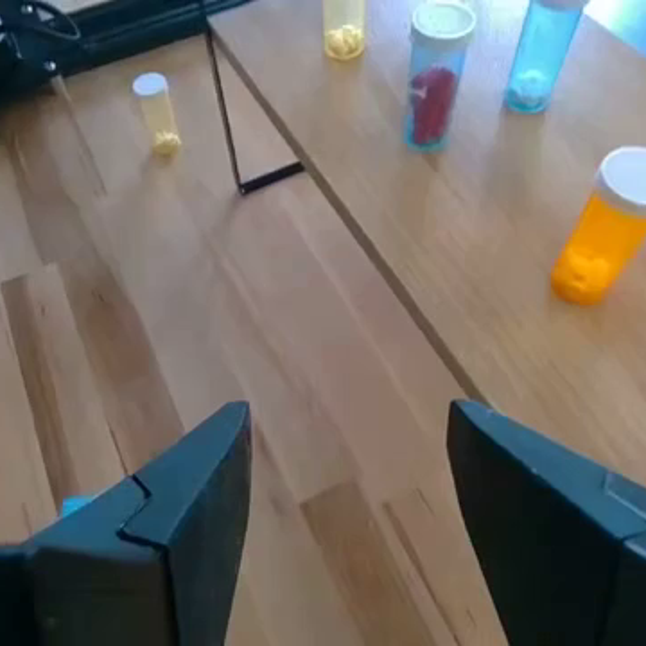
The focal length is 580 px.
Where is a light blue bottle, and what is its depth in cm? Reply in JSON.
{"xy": [546, 34], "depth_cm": 26.0}
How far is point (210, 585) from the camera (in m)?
0.07
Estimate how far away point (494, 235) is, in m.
0.25
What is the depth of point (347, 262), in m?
0.43
